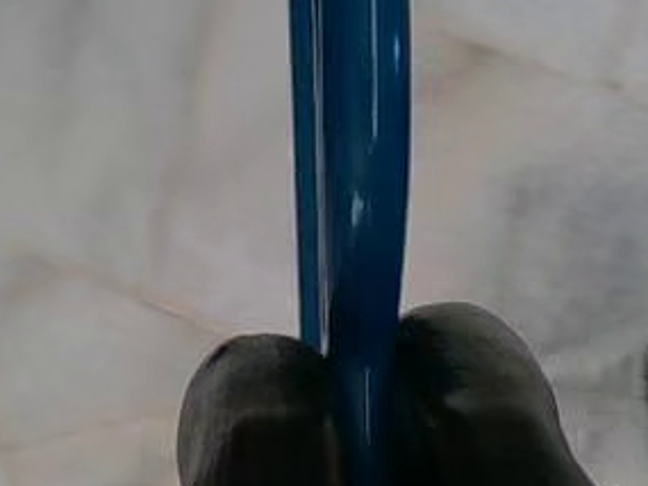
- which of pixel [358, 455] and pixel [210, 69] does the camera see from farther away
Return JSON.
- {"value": "pixel [210, 69]"}
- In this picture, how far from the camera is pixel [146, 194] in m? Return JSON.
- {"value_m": 0.671}
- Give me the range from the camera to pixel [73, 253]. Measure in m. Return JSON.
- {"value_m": 0.686}
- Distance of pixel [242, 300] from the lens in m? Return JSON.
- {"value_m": 0.660}
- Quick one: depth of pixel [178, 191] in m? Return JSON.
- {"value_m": 0.665}
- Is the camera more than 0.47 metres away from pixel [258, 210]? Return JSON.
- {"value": true}
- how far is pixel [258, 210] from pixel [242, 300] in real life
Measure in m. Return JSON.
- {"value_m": 0.066}
